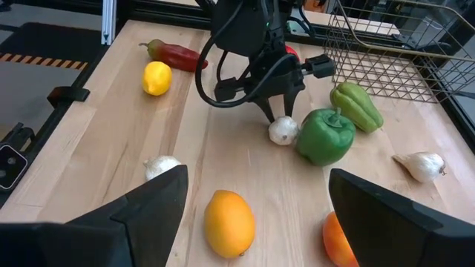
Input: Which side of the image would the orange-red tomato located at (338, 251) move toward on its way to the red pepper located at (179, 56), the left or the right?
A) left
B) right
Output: A
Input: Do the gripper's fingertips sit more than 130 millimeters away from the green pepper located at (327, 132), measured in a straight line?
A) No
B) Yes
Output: B
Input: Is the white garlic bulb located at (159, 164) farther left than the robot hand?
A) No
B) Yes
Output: B
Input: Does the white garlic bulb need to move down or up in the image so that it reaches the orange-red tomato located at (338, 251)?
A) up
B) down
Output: B
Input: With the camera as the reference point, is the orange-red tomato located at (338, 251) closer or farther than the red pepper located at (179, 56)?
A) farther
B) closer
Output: B
